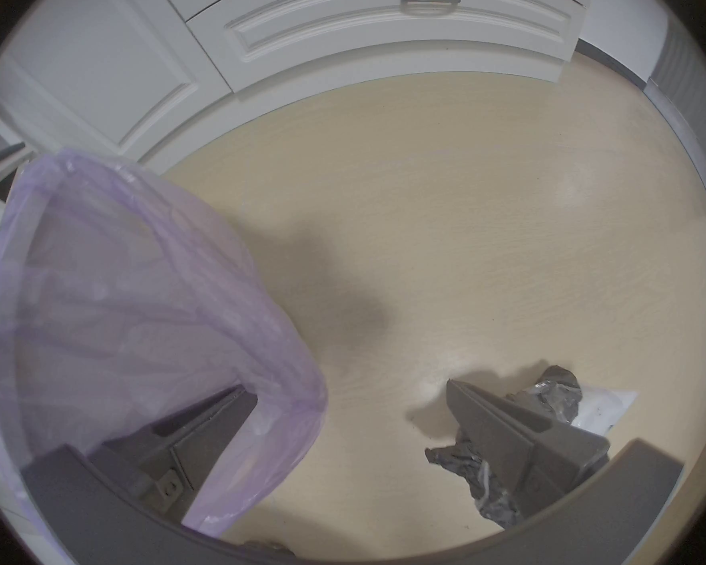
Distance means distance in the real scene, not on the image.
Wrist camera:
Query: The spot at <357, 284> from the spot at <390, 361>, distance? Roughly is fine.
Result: Approx. 4 in.
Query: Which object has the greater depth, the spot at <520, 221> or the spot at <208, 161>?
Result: The spot at <208, 161>.
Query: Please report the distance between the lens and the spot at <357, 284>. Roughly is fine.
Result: Approx. 9 in.
